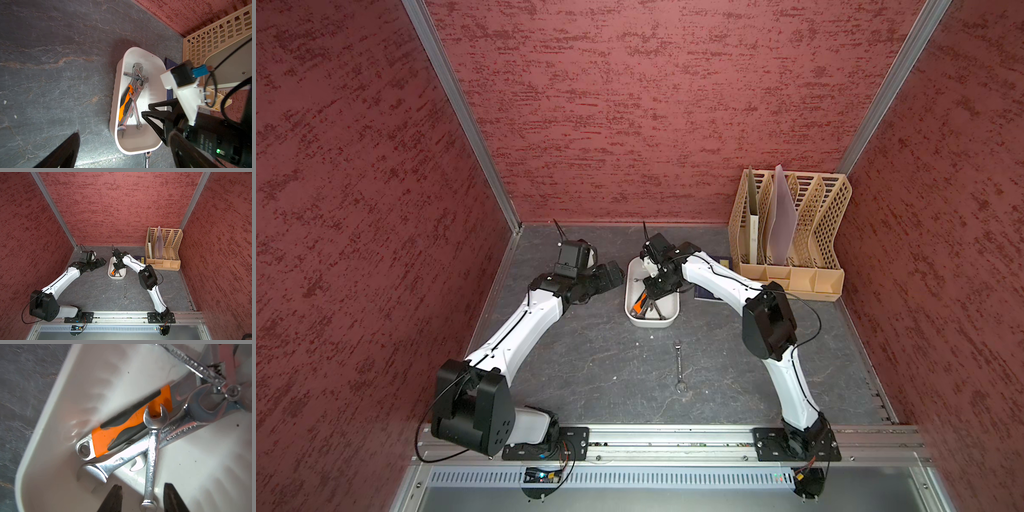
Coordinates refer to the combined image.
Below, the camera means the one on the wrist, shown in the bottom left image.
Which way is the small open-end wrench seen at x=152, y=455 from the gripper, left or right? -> My answer: right.
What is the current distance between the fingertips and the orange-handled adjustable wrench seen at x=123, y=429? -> Estimated at 2.4 inches.
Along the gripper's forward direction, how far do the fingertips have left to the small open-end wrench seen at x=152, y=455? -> Close to 2.0 inches.
